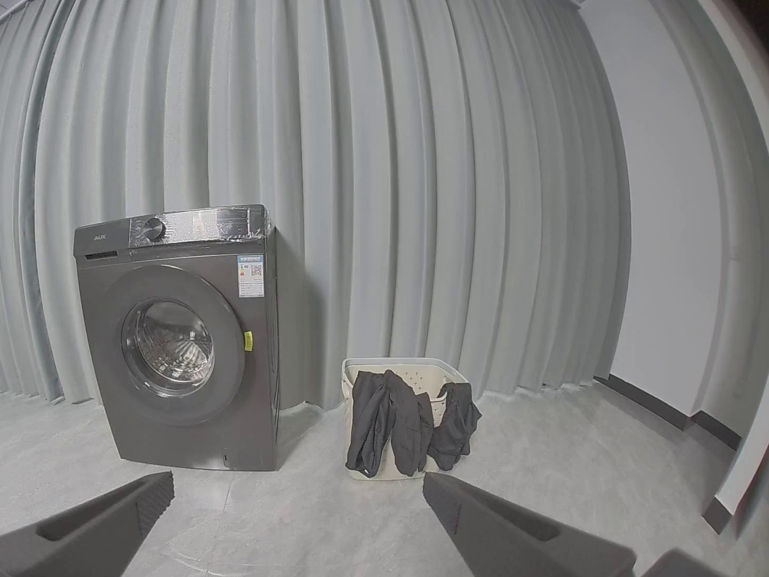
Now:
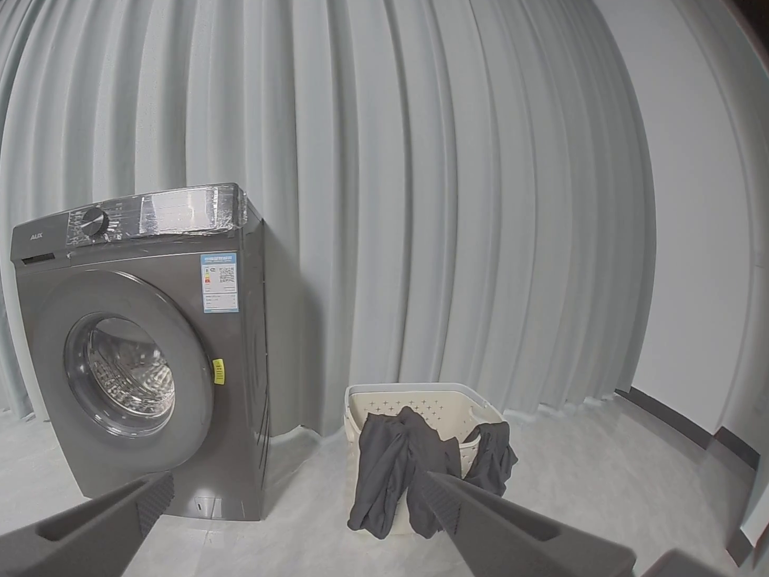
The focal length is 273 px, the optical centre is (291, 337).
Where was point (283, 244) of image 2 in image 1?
[291, 245]
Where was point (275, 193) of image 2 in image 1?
[285, 205]
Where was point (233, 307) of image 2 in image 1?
[260, 293]
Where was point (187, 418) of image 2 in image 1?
[222, 379]
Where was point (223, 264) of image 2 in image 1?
[254, 262]
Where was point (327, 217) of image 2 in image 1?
[327, 224]
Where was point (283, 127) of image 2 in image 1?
[291, 150]
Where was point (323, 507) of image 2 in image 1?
[325, 461]
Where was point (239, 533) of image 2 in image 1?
[257, 481]
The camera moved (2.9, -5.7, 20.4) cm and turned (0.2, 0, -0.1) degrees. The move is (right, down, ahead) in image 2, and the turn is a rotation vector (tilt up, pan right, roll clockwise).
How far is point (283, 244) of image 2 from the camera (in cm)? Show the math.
In image 1: (291, 245)
Lens distortion: small
Corrected for the turn = (291, 245) rotated by (-0.2, 0, 0.1) degrees = (291, 246)
Shift in x = 291 - 283 = 8 px, too small to triangulate
Depth by eye ≈ 88.4 cm
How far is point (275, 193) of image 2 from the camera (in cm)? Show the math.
In image 1: (285, 205)
Lens distortion: too large to triangulate
Depth by eye ≈ 82.6 cm
